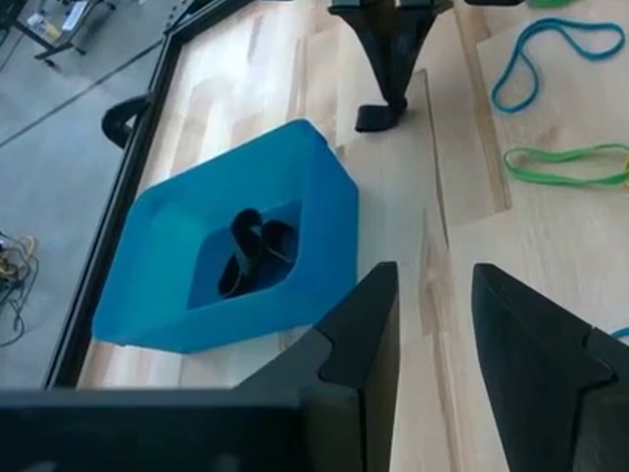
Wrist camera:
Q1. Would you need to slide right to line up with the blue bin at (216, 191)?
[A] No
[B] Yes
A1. A

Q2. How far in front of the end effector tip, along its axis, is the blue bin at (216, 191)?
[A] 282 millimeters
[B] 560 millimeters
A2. A

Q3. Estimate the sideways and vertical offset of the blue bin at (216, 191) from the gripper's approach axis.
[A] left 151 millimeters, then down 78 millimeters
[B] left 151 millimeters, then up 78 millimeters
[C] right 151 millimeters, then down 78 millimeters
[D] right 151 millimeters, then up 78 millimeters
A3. A

